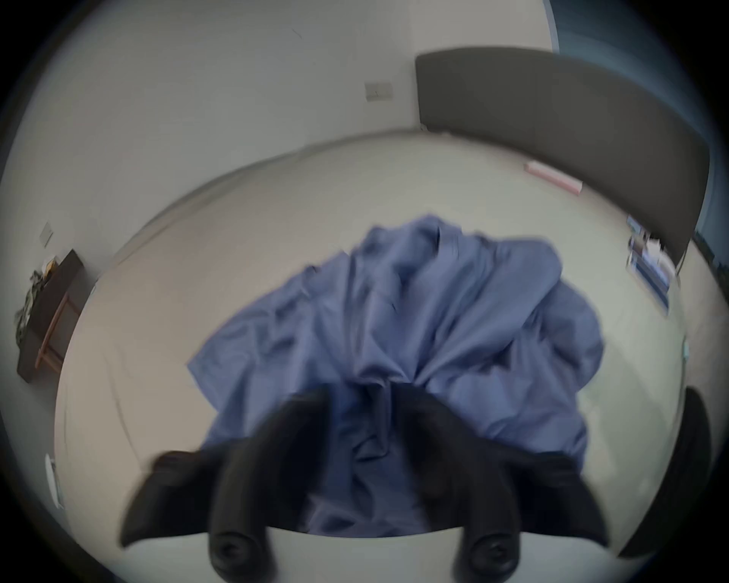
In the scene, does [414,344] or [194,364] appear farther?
[194,364]

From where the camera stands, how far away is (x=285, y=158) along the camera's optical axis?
31.76 inches

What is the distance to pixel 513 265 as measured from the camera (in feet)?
0.607

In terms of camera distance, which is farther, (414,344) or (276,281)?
(276,281)

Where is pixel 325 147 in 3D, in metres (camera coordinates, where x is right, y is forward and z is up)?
(-0.177, 0.831, 0.661)

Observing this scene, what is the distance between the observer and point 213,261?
33.2cm

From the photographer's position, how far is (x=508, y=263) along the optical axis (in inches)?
7.41

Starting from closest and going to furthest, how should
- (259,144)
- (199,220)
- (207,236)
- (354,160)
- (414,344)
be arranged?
(414,344) → (207,236) → (199,220) → (354,160) → (259,144)

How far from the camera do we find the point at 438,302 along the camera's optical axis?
0.558 feet

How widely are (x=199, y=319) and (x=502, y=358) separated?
0.358 metres

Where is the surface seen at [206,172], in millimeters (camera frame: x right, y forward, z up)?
(-760, 749, 575)

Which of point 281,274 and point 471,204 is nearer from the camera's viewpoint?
point 281,274

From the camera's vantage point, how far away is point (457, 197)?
375 millimetres

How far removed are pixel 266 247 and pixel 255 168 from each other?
74.1 cm

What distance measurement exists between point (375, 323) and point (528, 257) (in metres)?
0.180

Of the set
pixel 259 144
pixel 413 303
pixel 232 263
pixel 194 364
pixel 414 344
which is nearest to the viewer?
pixel 414 344

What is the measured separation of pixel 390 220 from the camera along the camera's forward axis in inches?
13.23

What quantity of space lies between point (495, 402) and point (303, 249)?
30.0 cm

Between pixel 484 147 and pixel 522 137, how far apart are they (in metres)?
0.187

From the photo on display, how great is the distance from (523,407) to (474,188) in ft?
1.452

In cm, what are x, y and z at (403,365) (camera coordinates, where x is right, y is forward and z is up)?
(2.7, 14.4, -5.1)

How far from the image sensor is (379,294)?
0.547 ft

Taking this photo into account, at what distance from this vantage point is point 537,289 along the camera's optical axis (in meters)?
0.162
